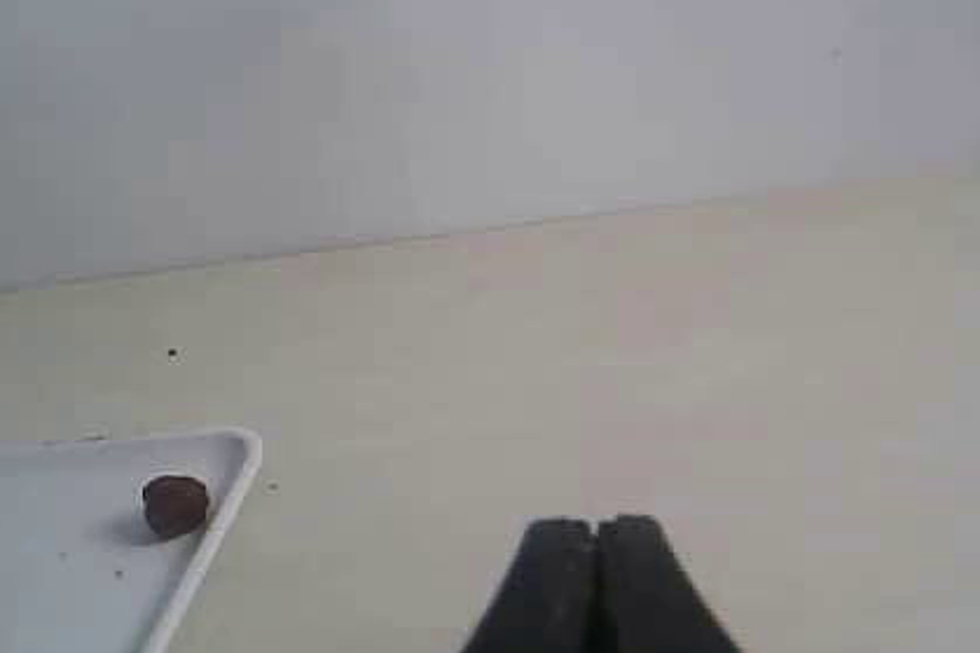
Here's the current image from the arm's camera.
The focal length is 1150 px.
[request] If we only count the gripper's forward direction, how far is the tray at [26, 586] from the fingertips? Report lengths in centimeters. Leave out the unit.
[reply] 28.5
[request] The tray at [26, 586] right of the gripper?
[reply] nope
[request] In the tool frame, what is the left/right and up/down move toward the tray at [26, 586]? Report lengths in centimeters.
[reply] left by 21.2, then down by 19.6
